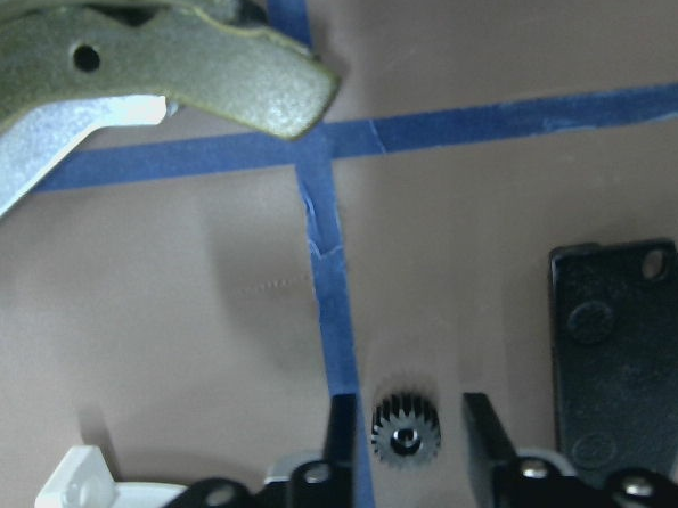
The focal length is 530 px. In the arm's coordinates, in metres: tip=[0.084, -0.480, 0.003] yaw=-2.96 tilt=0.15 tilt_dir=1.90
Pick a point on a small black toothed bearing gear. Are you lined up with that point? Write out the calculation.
Small black toothed bearing gear: at (406, 428)
Spot straight below the gripper: (408, 426)
Error right in the picture ≈ 0.000 m
Error up in the picture ≈ -0.001 m
Picture right, in the arm's axes = (cos(yaw), sin(yaw)) = (cos(-2.96), sin(-2.96)) = (-0.984, -0.181)
Picture up, in the arm's axes = (-sin(yaw), cos(yaw)) = (0.181, -0.984)
Move = error right · picture right + error up · picture up = 0.000 · (-0.984, -0.181) + (-0.001) · (0.181, -0.984) = (0.000, 0.001) m
Goal = tip + move = (0.084, -0.480) + (0.000, 0.001) = (0.084, -0.479) m
Distance to move = √(0.000² + 0.001²) = 0.001 m
Lined up (within 0.02 m)? 0.001 < 0.02, so yes
